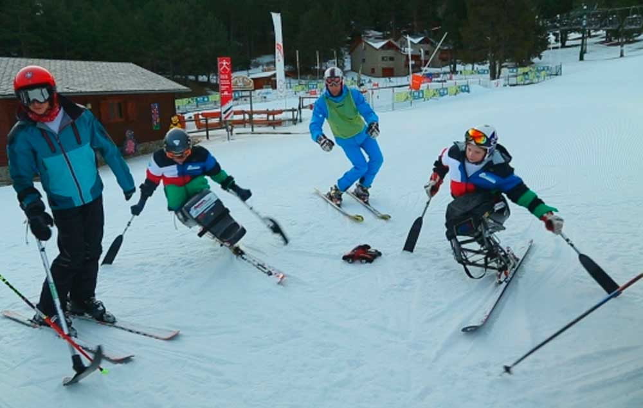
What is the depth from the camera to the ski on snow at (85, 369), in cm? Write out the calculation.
Opposite edges: (62, 382), (103, 354)
Physical size across the line of sight ≈ 29.7 cm
Apparent size = √((103 − 62)² + (382 − 354)²) = 50 px
Focal length ≈ 500 px
Depth = focal length × physical size ÷ apparent size = 500 × 29.7 ÷ 50 = 297.0 cm
